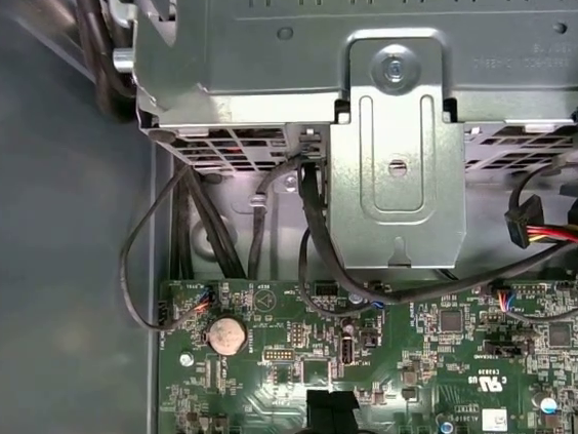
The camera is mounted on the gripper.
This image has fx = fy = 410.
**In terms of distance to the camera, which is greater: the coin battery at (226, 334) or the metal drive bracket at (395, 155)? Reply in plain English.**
It's the coin battery.

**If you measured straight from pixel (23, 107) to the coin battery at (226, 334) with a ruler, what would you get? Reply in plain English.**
143 millimeters or so.

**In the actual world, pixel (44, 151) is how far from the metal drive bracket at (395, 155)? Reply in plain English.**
Around 121 millimeters.

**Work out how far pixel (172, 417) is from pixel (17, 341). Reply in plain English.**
They're about 125 millimeters apart.

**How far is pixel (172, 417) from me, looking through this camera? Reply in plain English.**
223 millimeters from the camera.

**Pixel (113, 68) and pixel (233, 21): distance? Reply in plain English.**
Looks like 47 millimeters.

